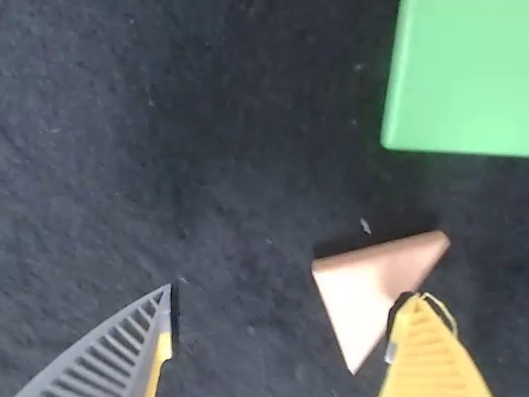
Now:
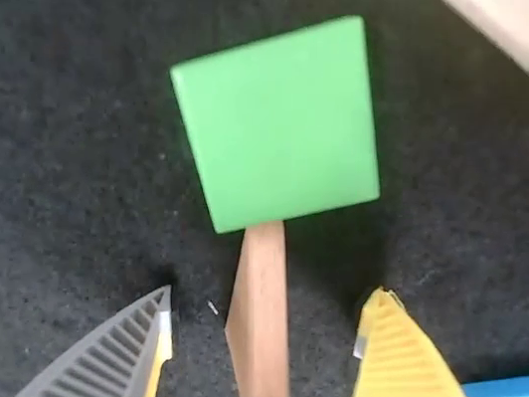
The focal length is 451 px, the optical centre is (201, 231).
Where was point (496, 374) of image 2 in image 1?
out of view
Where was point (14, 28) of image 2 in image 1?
out of view
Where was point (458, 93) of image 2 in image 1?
out of view
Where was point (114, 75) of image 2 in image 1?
out of view
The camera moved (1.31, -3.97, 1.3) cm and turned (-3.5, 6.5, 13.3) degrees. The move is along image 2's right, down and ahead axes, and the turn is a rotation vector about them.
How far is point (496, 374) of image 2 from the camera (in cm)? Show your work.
Match in image 1: out of view, so can't triangulate
Depth by eye ≈ 12.4 cm
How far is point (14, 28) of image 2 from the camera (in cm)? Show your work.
Match in image 1: out of view, so can't triangulate
Depth by eye ≈ 8.6 cm
